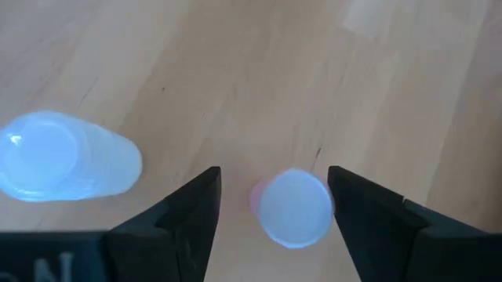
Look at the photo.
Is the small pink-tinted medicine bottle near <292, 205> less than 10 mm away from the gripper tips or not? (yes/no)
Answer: no
